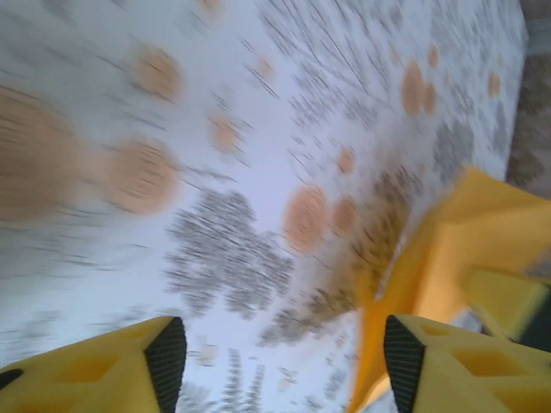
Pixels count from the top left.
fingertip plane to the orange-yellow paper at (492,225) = 11.4 cm.
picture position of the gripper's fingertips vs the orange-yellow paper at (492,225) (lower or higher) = Lower.
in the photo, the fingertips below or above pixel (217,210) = Below.
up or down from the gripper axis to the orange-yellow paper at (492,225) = Down.
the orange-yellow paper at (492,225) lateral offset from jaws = 13.3 cm to the right.
